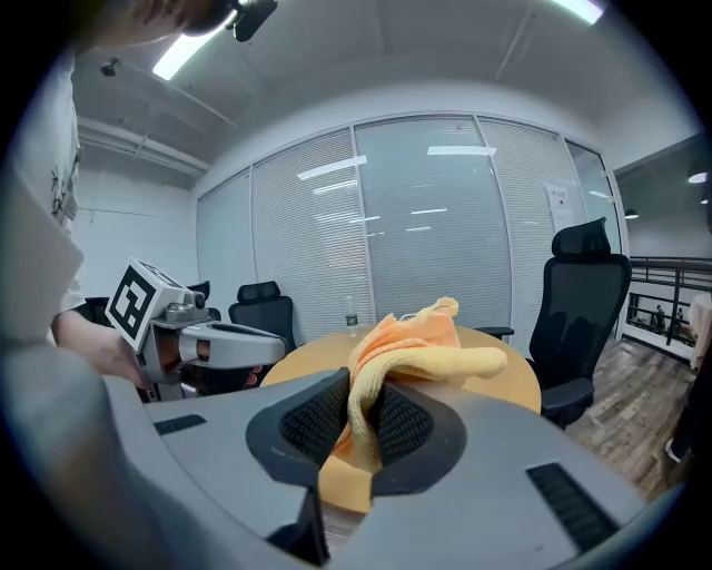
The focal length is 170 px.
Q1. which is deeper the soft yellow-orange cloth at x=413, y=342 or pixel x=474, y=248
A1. Pixel x=474, y=248.

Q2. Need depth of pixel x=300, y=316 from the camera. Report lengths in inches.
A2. 55.9 in.

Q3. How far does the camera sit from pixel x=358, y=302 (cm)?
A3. 131.0 cm.

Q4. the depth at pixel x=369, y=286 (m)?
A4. 1.282 m.

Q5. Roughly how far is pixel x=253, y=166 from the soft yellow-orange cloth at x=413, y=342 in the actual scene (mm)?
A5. 2201 mm.

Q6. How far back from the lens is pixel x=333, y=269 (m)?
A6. 1.329 m.

